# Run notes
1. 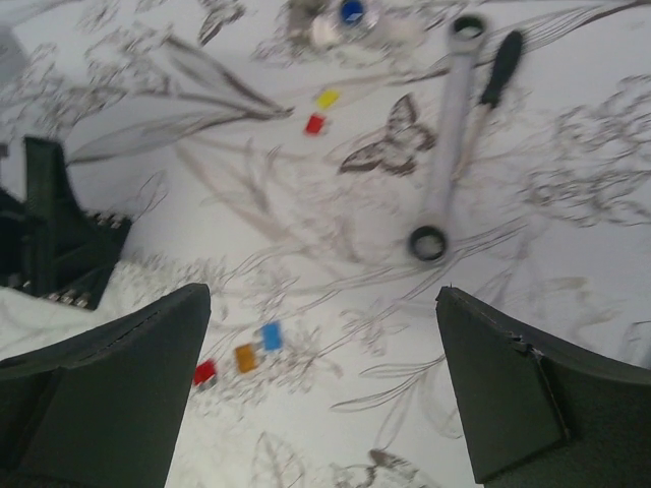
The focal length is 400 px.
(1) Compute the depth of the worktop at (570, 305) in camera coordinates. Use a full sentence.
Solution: Measured from the camera, the worktop at (570, 305) is 253 mm away.
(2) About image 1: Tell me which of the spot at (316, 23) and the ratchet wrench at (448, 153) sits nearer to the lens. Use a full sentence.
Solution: In the comparison between the spot at (316, 23) and the ratchet wrench at (448, 153), the closer to the camera is the ratchet wrench at (448, 153).
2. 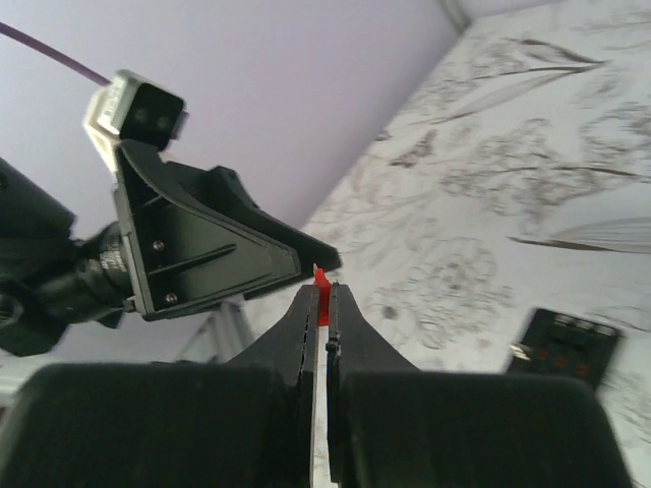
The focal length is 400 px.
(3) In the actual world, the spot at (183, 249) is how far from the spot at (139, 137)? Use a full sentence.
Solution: The real-world distance between the spot at (183, 249) and the spot at (139, 137) is approximately 102 mm.
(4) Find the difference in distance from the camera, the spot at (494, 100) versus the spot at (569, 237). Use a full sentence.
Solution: The extra depth of the spot at (494, 100) over the spot at (569, 237) is 197 mm.
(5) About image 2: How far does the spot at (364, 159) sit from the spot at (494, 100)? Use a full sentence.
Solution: The spot at (494, 100) and the spot at (364, 159) sit about 251 mm from each other.
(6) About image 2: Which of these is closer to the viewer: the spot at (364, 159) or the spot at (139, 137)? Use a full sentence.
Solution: When the spot at (364, 159) and the spot at (139, 137) are compared by distance to the camera, the closer is the spot at (139, 137).
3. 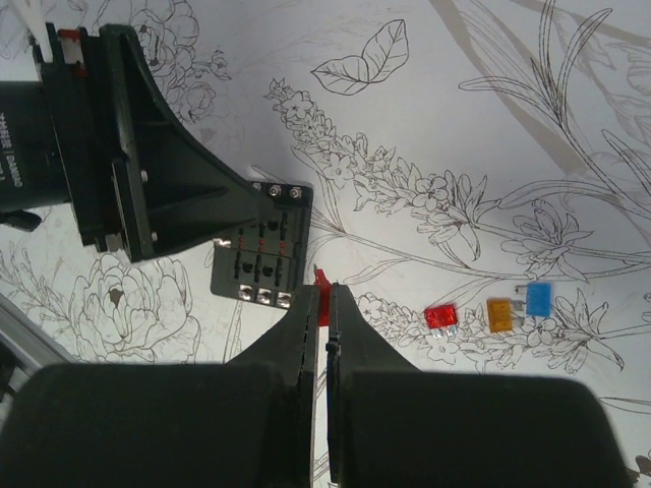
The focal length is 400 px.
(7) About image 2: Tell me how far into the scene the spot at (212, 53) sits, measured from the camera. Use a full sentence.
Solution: Relative to the camera, the spot at (212, 53) sits at a depth of 628 mm.
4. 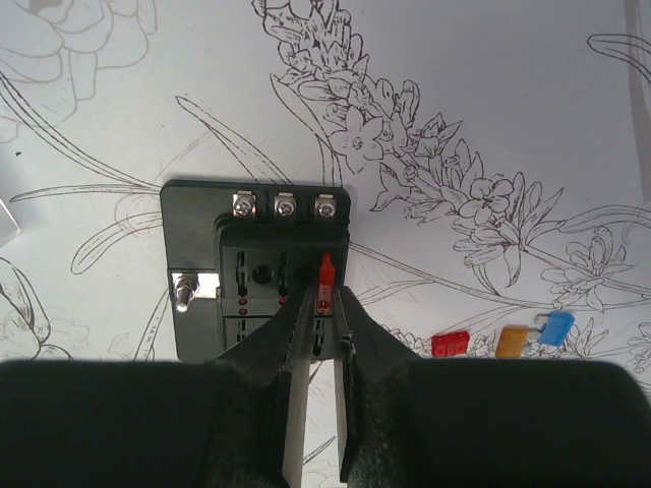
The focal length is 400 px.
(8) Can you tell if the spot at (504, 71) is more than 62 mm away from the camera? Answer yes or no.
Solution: Yes
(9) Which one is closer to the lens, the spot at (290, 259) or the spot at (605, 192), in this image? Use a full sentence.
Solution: Of the spot at (605, 192) and the spot at (290, 259), the one nearer the lens is the spot at (290, 259).
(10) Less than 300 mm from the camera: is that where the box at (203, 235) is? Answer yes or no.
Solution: Yes
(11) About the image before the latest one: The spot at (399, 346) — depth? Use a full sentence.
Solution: The z-distance from the camera to the spot at (399, 346) is 257 mm.
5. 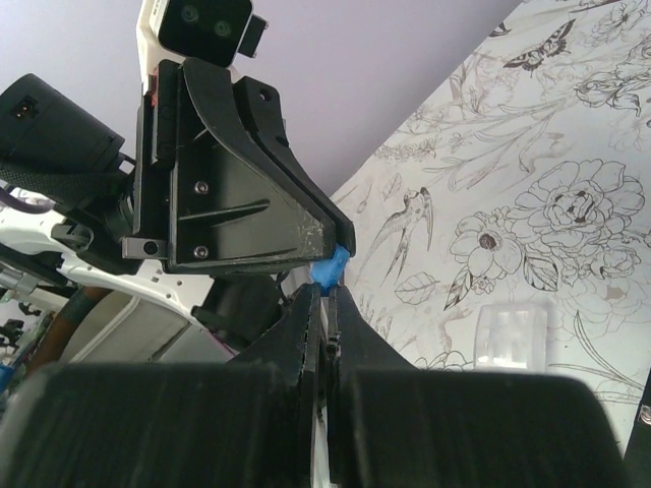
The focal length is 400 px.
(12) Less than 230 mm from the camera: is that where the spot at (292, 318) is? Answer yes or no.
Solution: Yes
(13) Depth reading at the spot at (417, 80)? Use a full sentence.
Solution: In camera coordinates, the spot at (417, 80) has a depth of 666 mm.
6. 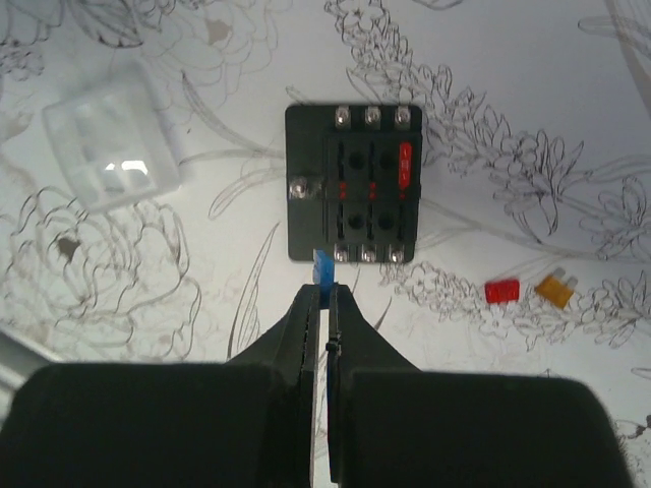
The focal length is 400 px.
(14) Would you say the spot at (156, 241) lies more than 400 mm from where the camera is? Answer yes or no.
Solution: No
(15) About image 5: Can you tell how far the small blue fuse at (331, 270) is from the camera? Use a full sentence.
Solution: The distance between the camera and the small blue fuse at (331, 270) comes out to 139 mm.
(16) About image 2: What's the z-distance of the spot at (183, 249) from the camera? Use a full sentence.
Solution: The photo places the spot at (183, 249) at a depth of 220 mm.
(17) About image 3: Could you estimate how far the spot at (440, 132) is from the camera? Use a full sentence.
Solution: Measured from the camera, the spot at (440, 132) is 244 mm away.
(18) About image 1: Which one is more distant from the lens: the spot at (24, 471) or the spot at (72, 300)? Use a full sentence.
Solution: Of the pair the spot at (24, 471) and the spot at (72, 300), the one farther out is the spot at (72, 300).
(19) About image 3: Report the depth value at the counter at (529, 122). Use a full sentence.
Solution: The distance between the lens and the counter at (529, 122) is 229 mm.
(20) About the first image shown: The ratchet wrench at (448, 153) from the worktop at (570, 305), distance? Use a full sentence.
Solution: The worktop at (570, 305) lies at a distance from the ratchet wrench at (448, 153) of about 135 mm.
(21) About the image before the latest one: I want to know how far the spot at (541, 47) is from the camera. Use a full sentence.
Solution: From where the picture was taken, the spot at (541, 47) is about 507 mm away.
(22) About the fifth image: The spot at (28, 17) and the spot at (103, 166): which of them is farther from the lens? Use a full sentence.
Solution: Of the spot at (28, 17) and the spot at (103, 166), the one sitting further away is the spot at (28, 17).
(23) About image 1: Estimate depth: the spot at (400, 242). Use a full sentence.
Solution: The camera is separated from the spot at (400, 242) by 292 mm.
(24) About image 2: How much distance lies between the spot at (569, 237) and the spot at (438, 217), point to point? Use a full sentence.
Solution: The distance separating the spot at (569, 237) and the spot at (438, 217) is roughly 167 mm.
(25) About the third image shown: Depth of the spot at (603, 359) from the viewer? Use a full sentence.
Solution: The range from the camera to the spot at (603, 359) is 222 mm.
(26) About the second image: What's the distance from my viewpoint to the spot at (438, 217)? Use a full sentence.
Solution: The z-distance from the camera to the spot at (438, 217) is 512 mm.
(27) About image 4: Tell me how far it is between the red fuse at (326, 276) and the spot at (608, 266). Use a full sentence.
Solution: Taking depth into account, the red fuse at (326, 276) and the spot at (608, 266) are 145 mm apart.
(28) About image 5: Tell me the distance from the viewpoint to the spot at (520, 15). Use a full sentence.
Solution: Along the camera's viewing axis, the spot at (520, 15) is 580 mm out.
